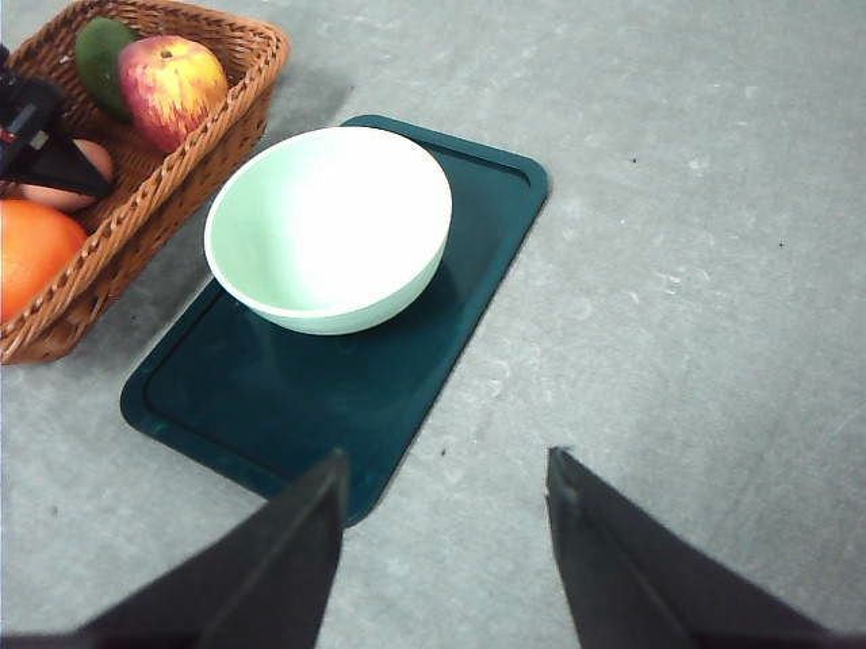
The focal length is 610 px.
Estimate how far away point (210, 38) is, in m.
0.439
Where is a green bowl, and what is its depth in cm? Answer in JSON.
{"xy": [328, 225], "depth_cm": 38.2}
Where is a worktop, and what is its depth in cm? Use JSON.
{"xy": [704, 271], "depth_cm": 36.3}
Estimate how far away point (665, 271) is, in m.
0.366
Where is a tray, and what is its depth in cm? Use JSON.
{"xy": [325, 404], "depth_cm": 33.6}
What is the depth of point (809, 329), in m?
0.338
